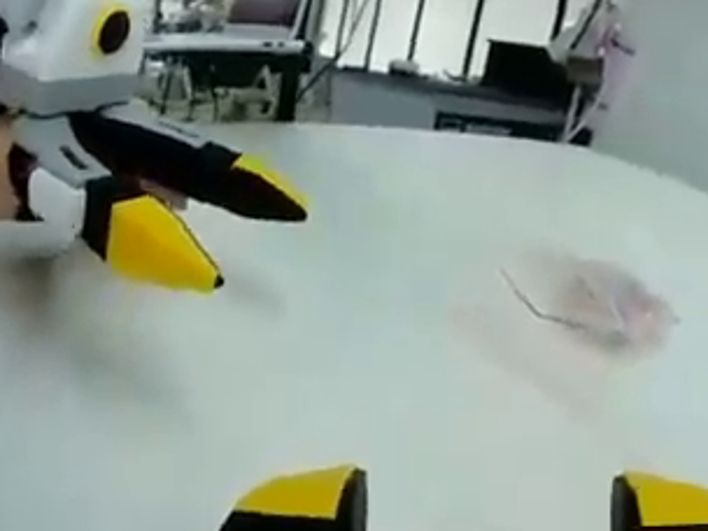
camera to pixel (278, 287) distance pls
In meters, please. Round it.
The camera is 0.29 m from pixel (278, 287).
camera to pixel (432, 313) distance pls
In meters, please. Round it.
The camera is 0.28 m from pixel (432, 313).
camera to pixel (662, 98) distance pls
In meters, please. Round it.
The camera is 2.32 m from pixel (662, 98).
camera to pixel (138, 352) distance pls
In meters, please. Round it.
The camera is 0.21 m from pixel (138, 352).
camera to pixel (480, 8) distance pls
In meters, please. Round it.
The camera is 4.30 m from pixel (480, 8).
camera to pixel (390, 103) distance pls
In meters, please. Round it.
The camera is 2.62 m from pixel (390, 103).
